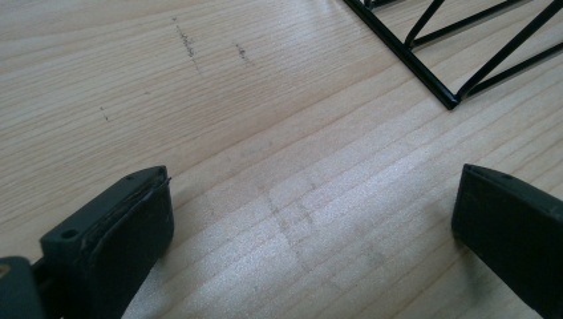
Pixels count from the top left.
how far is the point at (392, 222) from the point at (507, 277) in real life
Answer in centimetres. 3.5 centimetres
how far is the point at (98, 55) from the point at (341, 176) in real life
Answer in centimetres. 12.5 centimetres
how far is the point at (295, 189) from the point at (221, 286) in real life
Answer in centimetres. 4.1 centimetres
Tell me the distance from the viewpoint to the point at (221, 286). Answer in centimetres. 9.2 centimetres
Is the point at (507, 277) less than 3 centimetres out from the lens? no
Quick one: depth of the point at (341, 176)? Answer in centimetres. 10.7 centimetres
